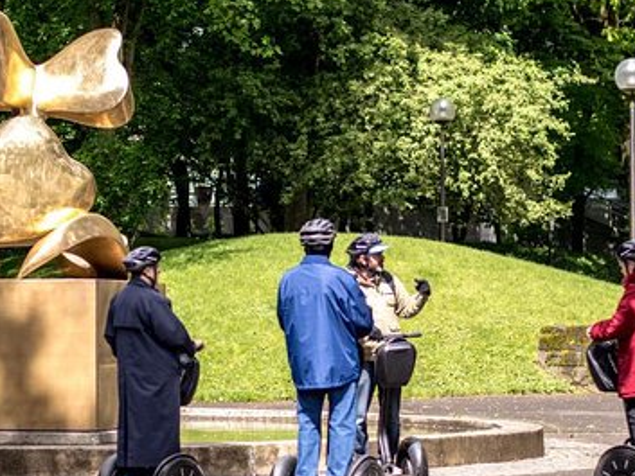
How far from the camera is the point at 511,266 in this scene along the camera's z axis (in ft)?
130

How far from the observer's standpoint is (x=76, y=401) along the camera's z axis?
16939mm

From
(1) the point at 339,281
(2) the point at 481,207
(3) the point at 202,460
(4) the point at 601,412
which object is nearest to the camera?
(1) the point at 339,281

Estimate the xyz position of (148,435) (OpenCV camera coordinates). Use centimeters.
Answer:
(-108, 127, 1277)

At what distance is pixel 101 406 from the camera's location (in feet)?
55.9

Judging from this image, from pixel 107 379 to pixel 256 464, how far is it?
1568 millimetres

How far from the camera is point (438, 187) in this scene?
45.4 meters

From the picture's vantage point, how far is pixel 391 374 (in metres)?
13.0

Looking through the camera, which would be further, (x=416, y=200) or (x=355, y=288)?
(x=416, y=200)

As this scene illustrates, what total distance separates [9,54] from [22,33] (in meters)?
26.5

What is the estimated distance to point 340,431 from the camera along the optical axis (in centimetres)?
1185

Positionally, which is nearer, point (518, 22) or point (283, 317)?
point (283, 317)

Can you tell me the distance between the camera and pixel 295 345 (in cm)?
1181

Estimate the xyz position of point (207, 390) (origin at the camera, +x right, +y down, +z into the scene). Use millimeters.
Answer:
(-1655, 2309, 30094)

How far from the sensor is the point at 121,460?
12.9 m

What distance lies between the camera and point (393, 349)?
1294 cm

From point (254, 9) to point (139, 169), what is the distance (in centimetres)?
470

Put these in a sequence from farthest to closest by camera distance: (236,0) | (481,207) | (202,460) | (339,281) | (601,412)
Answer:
(481,207), (236,0), (601,412), (202,460), (339,281)

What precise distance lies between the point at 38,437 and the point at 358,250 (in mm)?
4451

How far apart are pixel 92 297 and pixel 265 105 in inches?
1120

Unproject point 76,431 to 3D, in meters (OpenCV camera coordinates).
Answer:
(-2.06, 1.66, 16.96)

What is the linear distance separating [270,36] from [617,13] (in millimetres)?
12285

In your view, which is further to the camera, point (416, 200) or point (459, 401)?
point (416, 200)
